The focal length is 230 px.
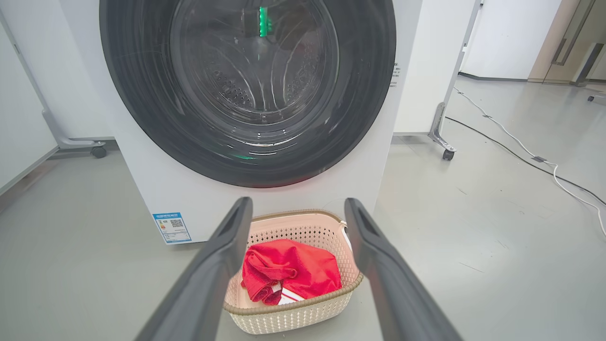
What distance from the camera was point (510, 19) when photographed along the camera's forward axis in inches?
96.96

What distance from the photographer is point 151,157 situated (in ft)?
1.547

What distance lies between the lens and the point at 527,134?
4.681 feet

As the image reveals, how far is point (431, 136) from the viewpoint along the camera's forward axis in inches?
47.29

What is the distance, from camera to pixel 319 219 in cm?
56.4

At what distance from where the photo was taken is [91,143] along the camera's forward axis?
3.227ft

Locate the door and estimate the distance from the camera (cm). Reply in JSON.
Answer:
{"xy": [364, 104], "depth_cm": 42.7}

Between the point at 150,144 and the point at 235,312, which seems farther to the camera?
the point at 150,144

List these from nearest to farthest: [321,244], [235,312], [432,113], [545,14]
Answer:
[235,312], [321,244], [432,113], [545,14]

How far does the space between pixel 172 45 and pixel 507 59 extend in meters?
3.818

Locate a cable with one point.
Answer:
(511, 138)

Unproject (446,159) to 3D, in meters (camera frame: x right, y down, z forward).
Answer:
(0.689, -0.120, 1.114)

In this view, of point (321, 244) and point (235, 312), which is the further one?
point (321, 244)

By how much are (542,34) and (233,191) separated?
4.092 meters

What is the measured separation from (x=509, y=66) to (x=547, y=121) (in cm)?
164.0

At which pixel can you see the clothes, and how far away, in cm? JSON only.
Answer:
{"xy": [290, 269], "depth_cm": 47.0}

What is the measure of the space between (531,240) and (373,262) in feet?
3.062

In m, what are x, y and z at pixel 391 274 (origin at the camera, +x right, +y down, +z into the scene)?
(0.025, 0.026, 0.065)

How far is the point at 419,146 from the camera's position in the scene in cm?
122.6

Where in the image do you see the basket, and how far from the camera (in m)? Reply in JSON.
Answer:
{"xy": [293, 224], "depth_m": 0.565}

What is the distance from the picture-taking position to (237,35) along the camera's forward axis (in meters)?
0.400
